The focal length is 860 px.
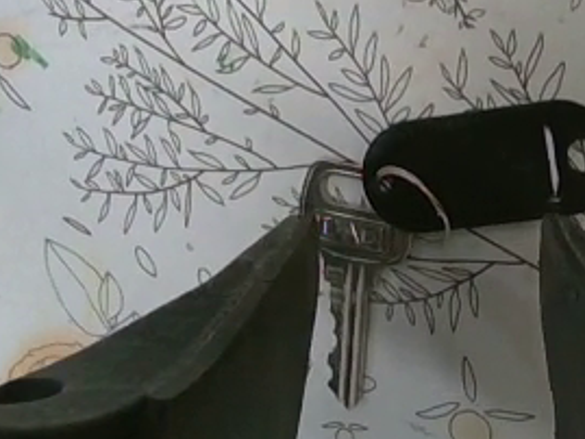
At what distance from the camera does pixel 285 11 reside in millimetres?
170

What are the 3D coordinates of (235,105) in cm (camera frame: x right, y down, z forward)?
(-1.1, -2.4, 18.0)

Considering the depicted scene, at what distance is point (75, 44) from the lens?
0.194 m

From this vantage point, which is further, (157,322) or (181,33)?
(181,33)

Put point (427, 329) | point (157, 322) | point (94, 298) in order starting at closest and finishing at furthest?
point (157, 322) < point (427, 329) < point (94, 298)

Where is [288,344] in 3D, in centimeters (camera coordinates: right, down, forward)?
(0.0, 1.7, 12.4)

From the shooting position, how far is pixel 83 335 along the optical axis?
21.3 cm

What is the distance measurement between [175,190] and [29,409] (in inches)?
4.82

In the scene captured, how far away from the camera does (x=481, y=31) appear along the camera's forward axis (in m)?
0.154

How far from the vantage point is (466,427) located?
6.97 inches

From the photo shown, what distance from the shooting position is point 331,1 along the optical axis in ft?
0.543

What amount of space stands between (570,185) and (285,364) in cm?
6.5

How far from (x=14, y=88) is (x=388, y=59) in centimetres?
9.0

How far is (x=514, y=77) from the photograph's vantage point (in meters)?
0.154

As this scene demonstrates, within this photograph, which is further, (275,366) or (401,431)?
(401,431)

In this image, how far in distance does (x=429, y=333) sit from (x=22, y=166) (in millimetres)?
101

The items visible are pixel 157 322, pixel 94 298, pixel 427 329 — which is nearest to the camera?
pixel 157 322

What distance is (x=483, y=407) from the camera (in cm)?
17.4

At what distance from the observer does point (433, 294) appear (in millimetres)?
172

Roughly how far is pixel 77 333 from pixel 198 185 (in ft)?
0.167

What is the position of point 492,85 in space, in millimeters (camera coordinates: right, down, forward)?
(38, -25, 156)

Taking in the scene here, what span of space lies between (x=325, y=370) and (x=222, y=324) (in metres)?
0.093
